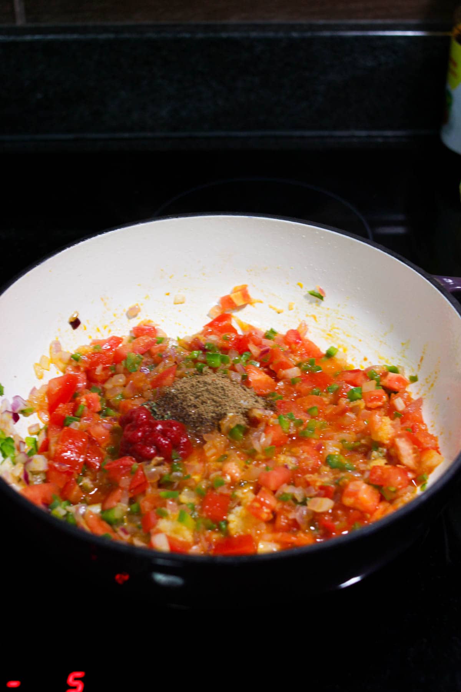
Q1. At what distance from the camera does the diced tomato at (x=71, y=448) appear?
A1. It's roughly 50.5 cm from the lens.

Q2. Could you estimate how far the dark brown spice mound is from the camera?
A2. The depth is 53.0 cm.

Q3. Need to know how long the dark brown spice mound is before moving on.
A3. I make the dark brown spice mound about 6.6 cm.

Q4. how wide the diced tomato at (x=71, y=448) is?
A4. About 2.3 cm across.

